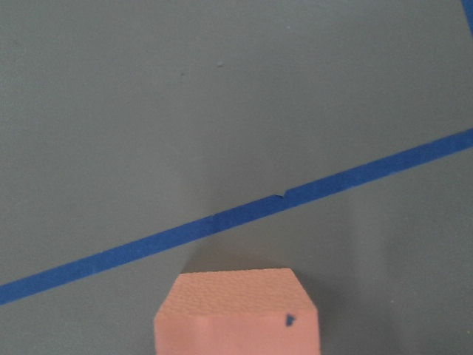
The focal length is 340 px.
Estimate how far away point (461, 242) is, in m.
0.187
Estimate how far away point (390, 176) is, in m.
0.186
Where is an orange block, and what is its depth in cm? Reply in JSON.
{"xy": [245, 312], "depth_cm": 12.7}
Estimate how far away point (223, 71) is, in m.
0.185
